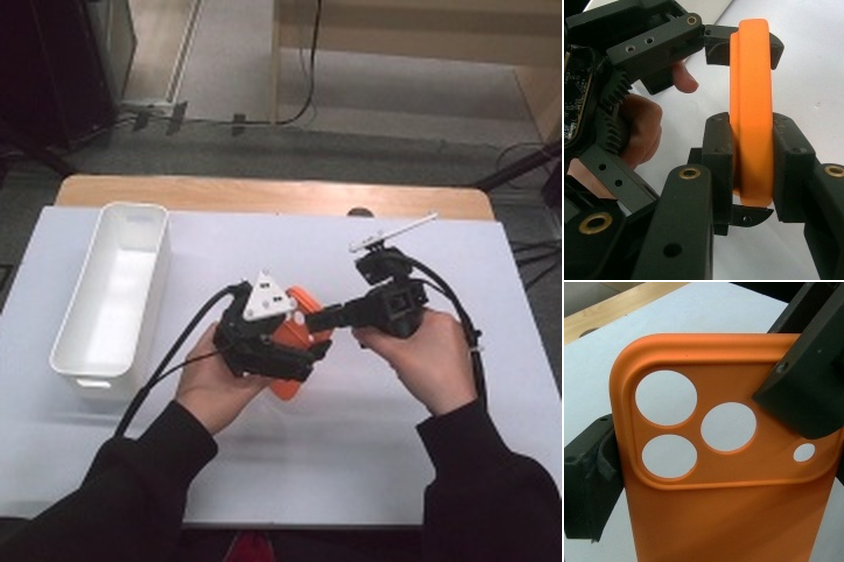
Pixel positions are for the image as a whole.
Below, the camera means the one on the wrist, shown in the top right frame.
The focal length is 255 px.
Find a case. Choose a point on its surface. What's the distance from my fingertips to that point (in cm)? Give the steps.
Where the fingertips would meet: pixel (749, 154), depth: about 11.2 cm
Case: pixel (751, 110), depth: about 9.7 cm
Forward = object depth - fingertip depth = 9.7 - 11.2 = -1.5 cm
Right of the fingertips: about 0.0 cm
Down from the fingertips: about -1.8 cm
Total distance = sqrt(forward^2 + right^2 + down^2) = sqrt((-1.5)^2 + 0.0^2 + (-1.8)^2) = 2.3 cm
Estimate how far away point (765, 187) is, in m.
0.092
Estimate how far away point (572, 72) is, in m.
0.119
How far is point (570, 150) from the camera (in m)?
0.117
